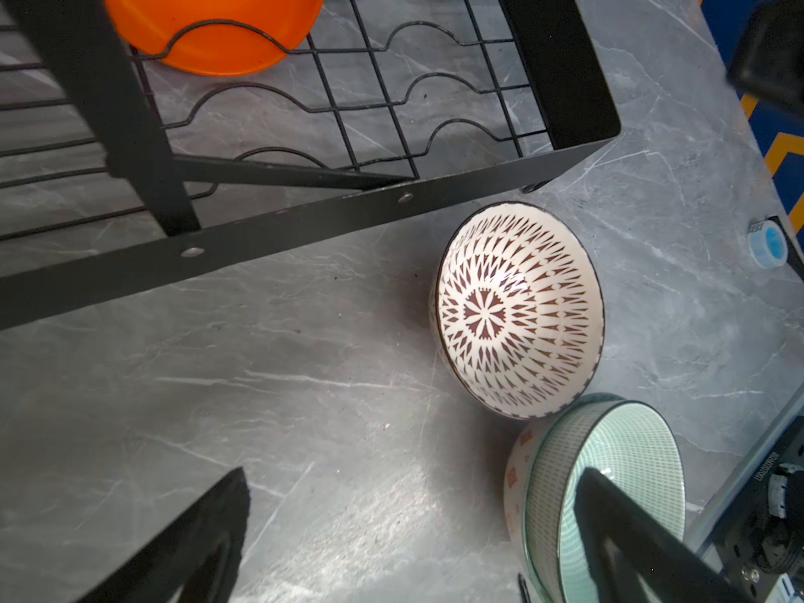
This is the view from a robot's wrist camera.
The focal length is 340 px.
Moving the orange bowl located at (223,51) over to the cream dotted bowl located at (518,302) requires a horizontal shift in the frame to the right.
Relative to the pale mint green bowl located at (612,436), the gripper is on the left.
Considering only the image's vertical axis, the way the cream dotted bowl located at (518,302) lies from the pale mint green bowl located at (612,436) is up.
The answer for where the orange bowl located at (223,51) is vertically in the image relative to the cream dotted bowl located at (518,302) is up.
